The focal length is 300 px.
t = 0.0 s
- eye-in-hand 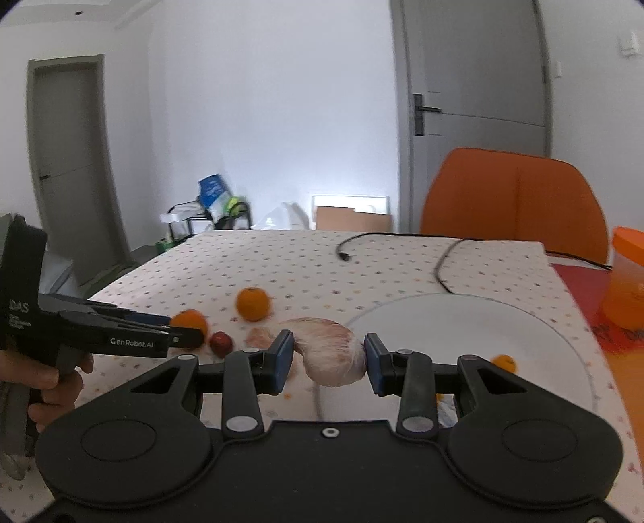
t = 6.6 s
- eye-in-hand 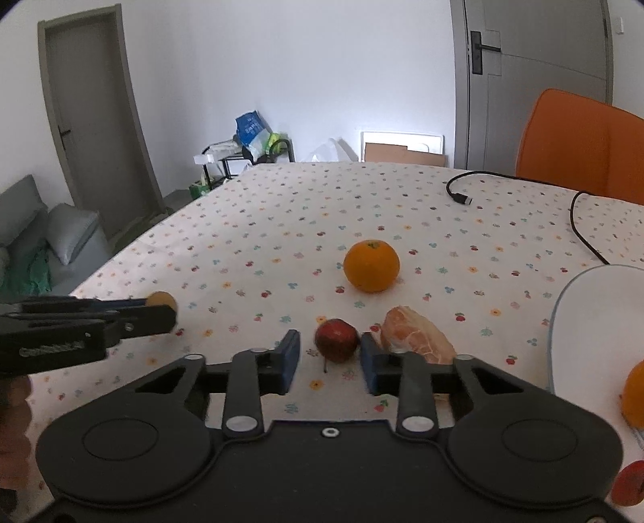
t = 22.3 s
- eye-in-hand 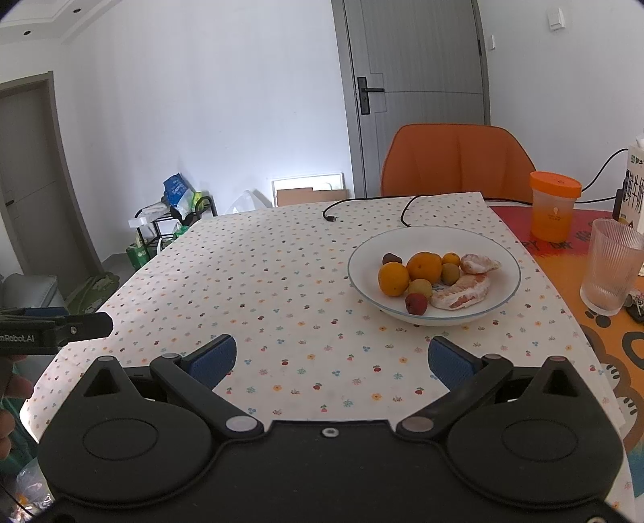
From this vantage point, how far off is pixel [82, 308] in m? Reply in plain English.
Its depth is about 1.767 m.
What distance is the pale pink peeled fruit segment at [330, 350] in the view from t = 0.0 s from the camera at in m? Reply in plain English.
It's roughly 0.122 m from the lens.
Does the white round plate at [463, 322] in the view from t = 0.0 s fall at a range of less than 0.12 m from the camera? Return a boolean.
False
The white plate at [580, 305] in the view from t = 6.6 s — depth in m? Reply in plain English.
Around 0.135 m.
